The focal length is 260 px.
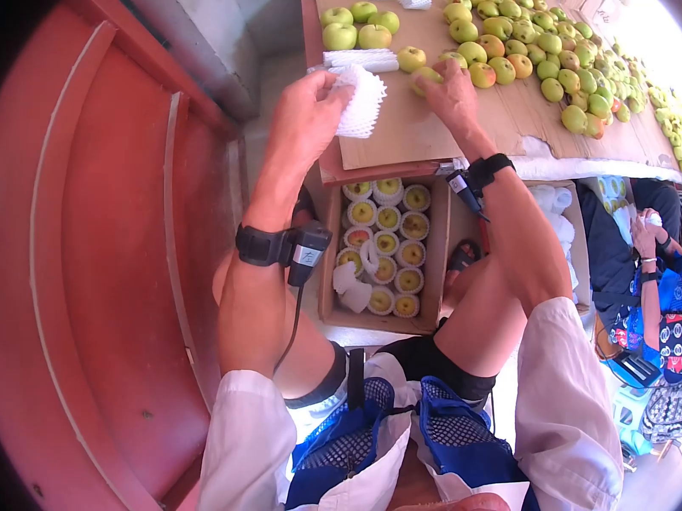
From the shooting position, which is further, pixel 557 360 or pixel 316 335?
pixel 316 335

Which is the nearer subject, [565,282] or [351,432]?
[565,282]

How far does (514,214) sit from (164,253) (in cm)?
59.1

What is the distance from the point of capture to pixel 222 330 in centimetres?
26.7

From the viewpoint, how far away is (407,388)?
0.400 m

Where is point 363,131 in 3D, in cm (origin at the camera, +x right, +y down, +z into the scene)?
(2.4, -14.3, 27.8)

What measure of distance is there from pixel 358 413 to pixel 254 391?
0.507ft

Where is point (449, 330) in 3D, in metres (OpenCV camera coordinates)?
(0.189, 0.132, 0.420)

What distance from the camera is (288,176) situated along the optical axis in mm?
224

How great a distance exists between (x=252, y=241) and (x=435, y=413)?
0.294 metres

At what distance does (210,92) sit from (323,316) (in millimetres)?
709

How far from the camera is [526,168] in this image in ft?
1.217

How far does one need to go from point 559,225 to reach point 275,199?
718 mm

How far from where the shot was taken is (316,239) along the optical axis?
0.250m

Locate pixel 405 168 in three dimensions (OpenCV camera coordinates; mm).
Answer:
(104, -145, 404)

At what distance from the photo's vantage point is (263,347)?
288mm

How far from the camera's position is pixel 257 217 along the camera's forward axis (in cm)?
23.0

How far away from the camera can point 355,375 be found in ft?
1.472

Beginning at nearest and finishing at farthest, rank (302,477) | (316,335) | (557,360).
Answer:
(557,360), (302,477), (316,335)

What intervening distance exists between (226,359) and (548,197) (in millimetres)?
814

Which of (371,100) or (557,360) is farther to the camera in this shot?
(371,100)

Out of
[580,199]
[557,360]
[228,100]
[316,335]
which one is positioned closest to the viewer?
[557,360]

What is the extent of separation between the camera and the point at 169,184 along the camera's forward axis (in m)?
0.446
